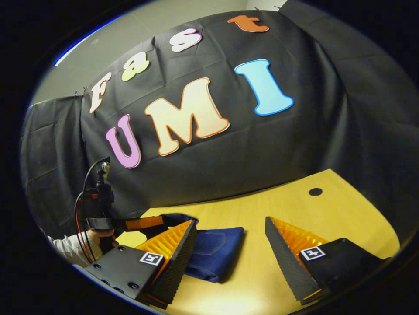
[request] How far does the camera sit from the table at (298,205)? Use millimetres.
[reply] 386 millimeters
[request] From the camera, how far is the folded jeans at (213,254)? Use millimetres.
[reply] 292 millimeters
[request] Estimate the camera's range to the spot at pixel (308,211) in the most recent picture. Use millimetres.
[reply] 333 millimeters
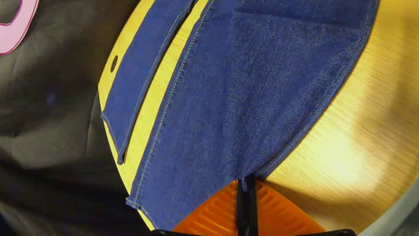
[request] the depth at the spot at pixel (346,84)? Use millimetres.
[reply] 92 millimeters
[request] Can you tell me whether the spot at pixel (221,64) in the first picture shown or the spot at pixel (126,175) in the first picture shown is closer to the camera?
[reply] The spot at pixel (221,64) in the first picture shown
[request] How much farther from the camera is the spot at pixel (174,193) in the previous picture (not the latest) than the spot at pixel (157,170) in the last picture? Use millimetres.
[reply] 489 millimeters
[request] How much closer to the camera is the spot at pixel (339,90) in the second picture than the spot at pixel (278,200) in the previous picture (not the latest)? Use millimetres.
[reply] 374 millimeters
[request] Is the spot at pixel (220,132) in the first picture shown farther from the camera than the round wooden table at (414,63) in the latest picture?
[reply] Yep
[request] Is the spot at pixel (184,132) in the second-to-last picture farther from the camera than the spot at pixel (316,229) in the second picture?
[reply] Yep
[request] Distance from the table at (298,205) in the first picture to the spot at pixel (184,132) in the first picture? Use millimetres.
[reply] 559 millimeters
